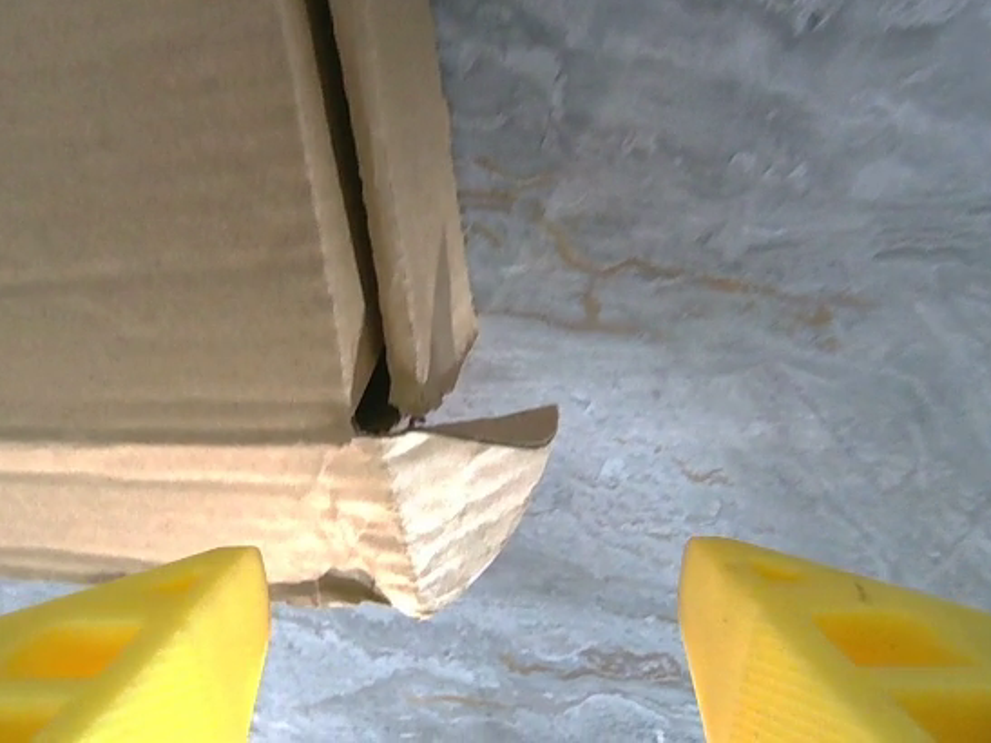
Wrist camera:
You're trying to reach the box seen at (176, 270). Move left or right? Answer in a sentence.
To center on the box, the arm must translate left.
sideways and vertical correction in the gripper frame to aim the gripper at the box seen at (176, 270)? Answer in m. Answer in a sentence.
The alignment correction needed for the box seen at (176, 270) in gripper coordinates is 0.054 m left and 0.023 m up.
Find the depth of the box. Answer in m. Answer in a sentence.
The box lies at roughly 0.130 m from the camera.
